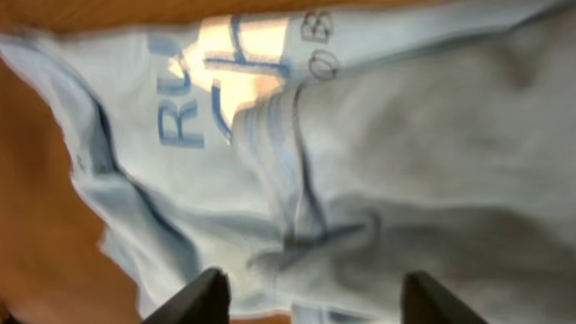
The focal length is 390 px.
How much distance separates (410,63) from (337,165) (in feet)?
0.18

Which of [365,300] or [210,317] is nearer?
[210,317]

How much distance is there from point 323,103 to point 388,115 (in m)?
0.03

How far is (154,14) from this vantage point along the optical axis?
23.6cm

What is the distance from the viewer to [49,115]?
0.36 m

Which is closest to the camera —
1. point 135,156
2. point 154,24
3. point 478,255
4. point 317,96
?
point 478,255

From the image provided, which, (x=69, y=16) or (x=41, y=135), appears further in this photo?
(x=41, y=135)

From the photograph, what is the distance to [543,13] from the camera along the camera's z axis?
0.433 ft

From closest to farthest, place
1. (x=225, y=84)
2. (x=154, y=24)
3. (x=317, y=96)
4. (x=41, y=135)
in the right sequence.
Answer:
(x=317, y=96)
(x=225, y=84)
(x=154, y=24)
(x=41, y=135)

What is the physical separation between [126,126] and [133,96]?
25mm

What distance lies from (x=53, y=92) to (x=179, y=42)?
15.4cm

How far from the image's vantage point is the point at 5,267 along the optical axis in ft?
2.14

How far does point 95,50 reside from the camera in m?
0.28

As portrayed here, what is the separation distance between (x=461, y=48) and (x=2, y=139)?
0.47 meters

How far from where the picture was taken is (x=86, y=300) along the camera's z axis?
51.8 centimetres

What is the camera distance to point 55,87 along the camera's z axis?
0.31 metres

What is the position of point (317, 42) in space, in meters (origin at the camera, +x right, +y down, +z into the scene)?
(0.014, -0.055, 0.176)

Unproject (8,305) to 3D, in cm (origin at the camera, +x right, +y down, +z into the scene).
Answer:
(-50.6, 26.0, 74.7)

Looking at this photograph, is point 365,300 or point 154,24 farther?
point 154,24

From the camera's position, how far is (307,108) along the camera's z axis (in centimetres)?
17.5

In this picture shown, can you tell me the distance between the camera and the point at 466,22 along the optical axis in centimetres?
14.6

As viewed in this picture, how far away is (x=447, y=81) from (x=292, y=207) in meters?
0.09

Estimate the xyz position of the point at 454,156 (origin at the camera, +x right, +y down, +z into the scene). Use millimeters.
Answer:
(68, -2, 153)
